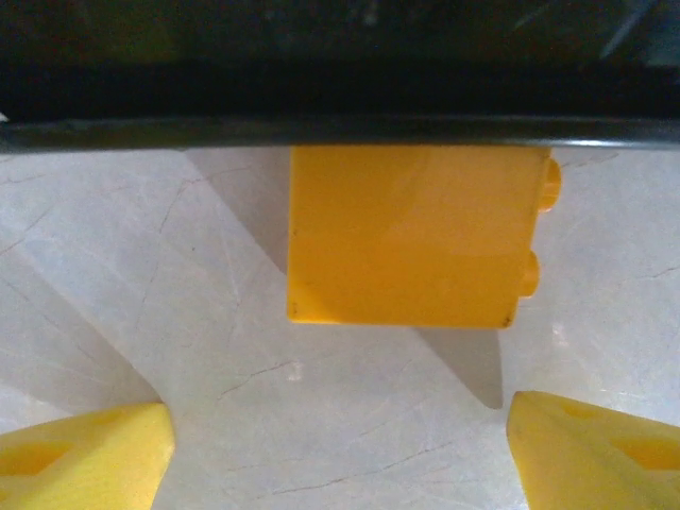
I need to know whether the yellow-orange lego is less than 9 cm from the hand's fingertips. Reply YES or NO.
YES
